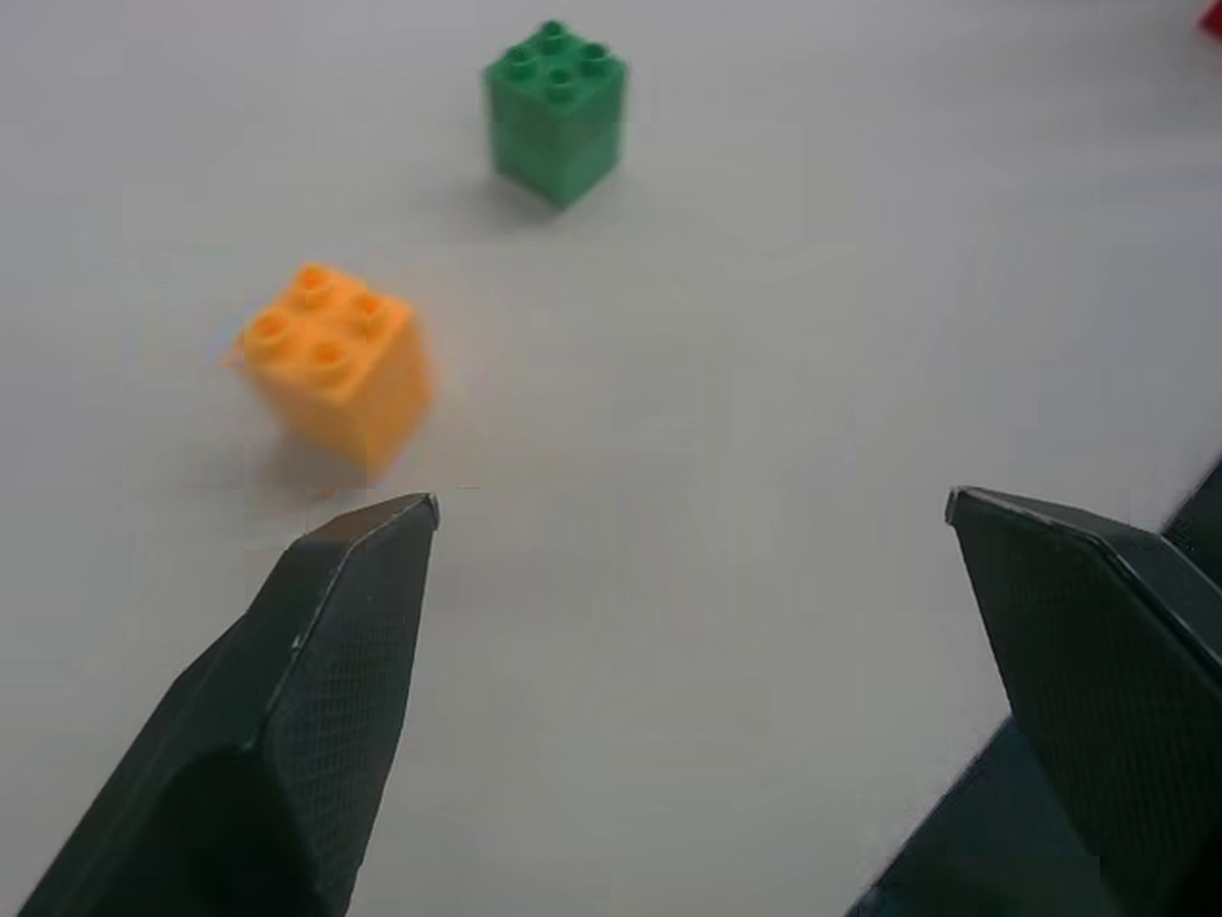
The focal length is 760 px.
Q: Measure the width of the green cube near 554,94 from the image. In centimetres, please. Round it. Spell it out.
A: four centimetres
Q: The orange cube near 333,354 and the green cube near 554,94: distance in centimetres? Round it. Spell it out.
A: ten centimetres
Q: What depth would a depth sensor at the camera report for the green cube near 554,94 in centimetres? Round it. Spell it out.
A: twenty centimetres
